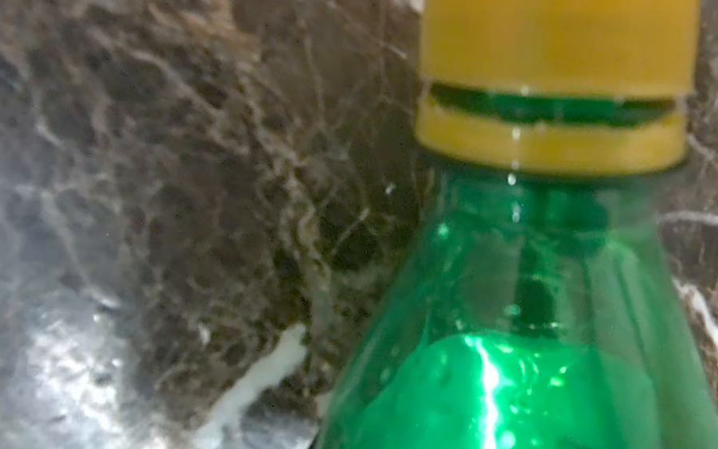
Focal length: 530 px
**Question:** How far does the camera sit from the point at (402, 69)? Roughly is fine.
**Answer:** roughly 90 millimetres

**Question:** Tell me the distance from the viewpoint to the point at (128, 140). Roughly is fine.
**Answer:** roughly 88 millimetres

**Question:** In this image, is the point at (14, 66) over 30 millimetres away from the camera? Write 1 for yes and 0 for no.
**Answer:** 1

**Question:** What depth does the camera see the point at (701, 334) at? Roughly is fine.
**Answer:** roughly 125 millimetres

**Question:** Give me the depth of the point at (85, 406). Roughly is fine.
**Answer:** roughly 101 millimetres

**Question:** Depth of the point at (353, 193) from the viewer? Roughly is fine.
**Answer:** roughly 96 millimetres

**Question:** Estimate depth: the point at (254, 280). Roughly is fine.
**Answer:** roughly 99 millimetres

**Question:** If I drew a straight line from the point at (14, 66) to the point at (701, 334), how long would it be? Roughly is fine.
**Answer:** roughly 147 millimetres

